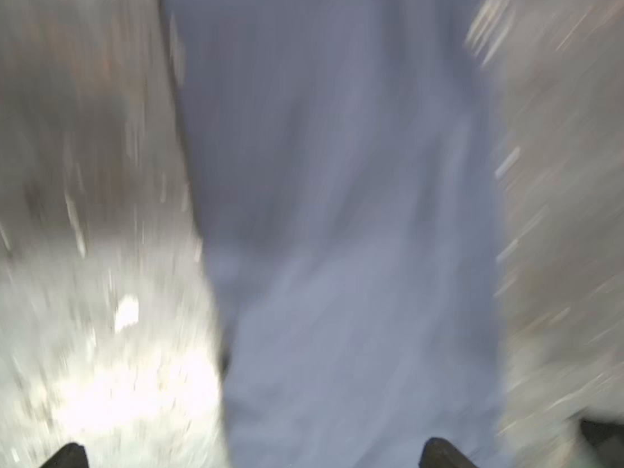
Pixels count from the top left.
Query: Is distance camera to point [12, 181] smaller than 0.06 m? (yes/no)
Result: no
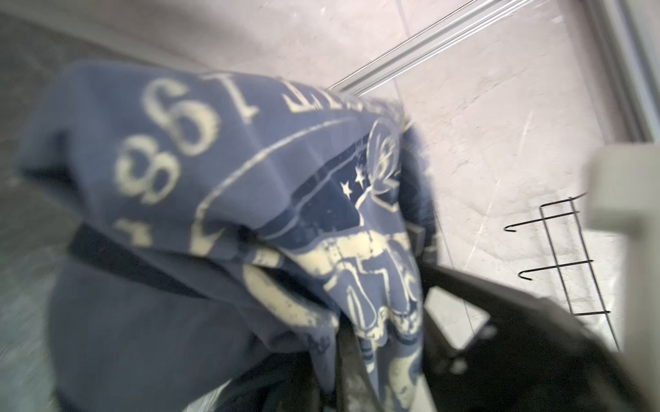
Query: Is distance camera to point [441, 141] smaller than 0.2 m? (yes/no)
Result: no
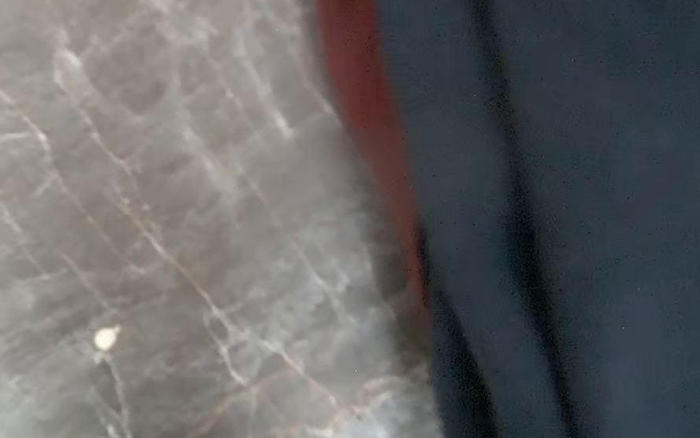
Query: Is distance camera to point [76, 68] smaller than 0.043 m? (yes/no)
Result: no
